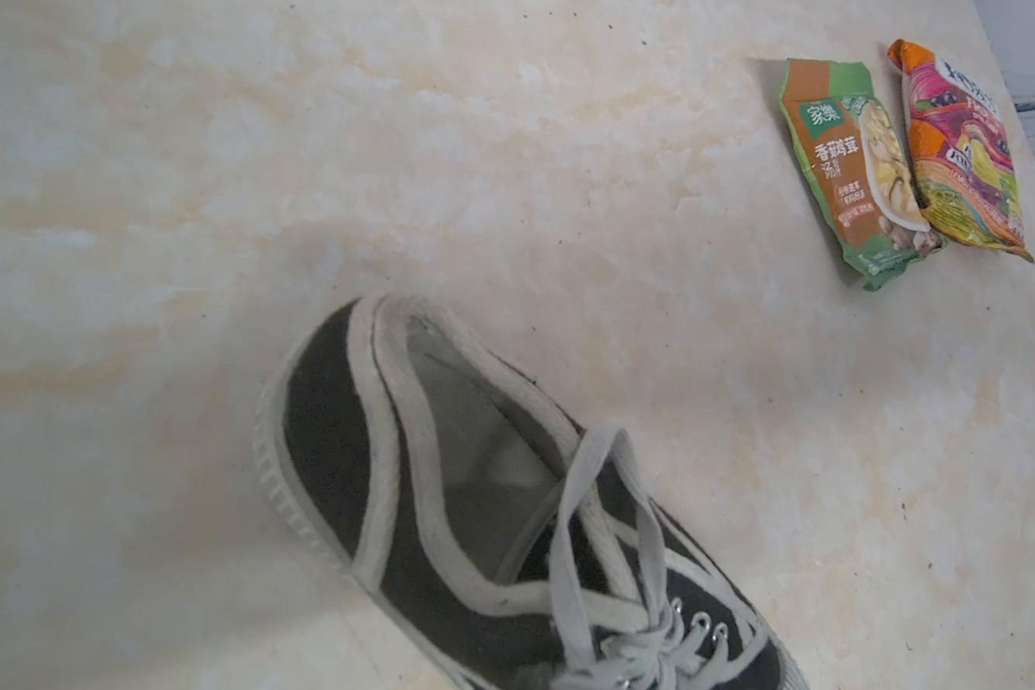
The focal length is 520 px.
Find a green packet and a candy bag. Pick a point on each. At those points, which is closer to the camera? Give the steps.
Green packet: at (846, 141), depth: about 34.1 cm
Candy bag: at (959, 141), depth: about 38.1 cm
Compare the depths: 34.1 < 38.1
Closer to the camera: green packet
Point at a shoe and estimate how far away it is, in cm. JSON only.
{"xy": [362, 434], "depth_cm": 12.1}
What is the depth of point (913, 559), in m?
0.300
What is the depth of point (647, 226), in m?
0.267
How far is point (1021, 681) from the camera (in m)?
0.321
